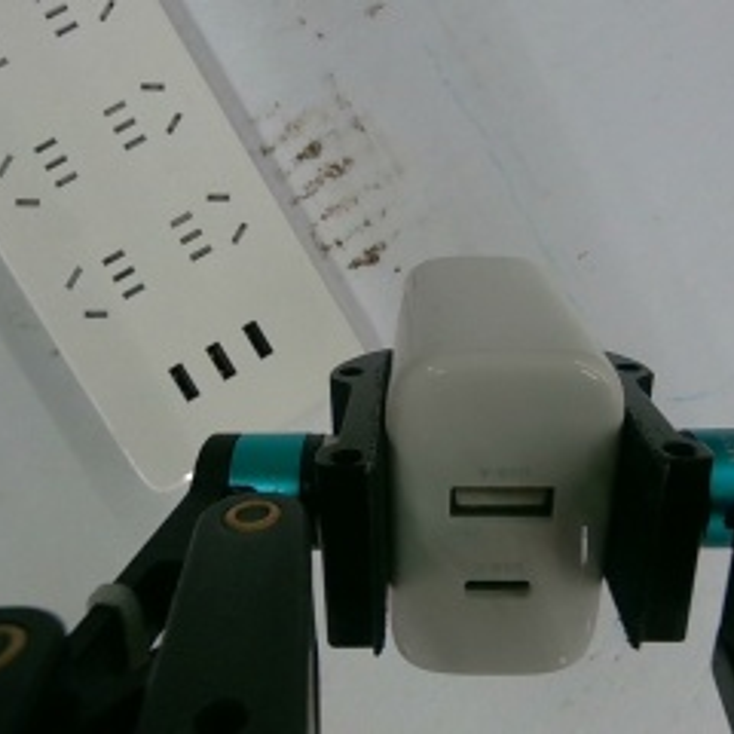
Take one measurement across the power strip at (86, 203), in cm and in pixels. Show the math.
Physical span ≈ 8.6 cm
Edge pixels: (4, 255), (228, 116)
Apparent span = sqrt((228 - 4)^2 + (255 - 116)^2) = 264 px
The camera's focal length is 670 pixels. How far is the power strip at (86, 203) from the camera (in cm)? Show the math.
Distance from the camera = focal length * physical span / apparent span = 670 * 8.6 / 264 = 21.8 cm
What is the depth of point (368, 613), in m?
0.09
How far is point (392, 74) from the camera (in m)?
0.26
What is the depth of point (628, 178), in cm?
26.8
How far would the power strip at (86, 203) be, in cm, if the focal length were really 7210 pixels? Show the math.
Distance from the camera = focal length * physical span / apparent span = 7210 * 8.6 / 264 = 234.9 cm
